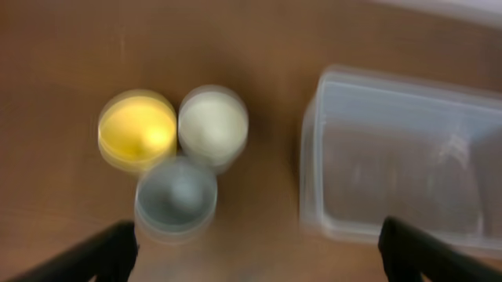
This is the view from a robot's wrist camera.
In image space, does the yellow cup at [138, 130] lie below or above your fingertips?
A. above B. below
A. above

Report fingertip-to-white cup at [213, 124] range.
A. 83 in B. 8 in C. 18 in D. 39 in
B. 8 in

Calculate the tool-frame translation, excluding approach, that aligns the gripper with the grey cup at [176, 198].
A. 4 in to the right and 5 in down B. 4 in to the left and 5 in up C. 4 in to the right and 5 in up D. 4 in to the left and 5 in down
D. 4 in to the left and 5 in down

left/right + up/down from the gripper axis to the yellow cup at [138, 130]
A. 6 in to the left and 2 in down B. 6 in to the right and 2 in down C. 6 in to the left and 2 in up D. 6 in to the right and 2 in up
A. 6 in to the left and 2 in down

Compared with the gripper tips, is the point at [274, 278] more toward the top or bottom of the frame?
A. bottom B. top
A. bottom

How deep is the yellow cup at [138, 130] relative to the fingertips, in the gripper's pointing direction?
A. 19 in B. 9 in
B. 9 in

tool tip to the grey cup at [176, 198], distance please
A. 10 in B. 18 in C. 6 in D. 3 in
A. 10 in

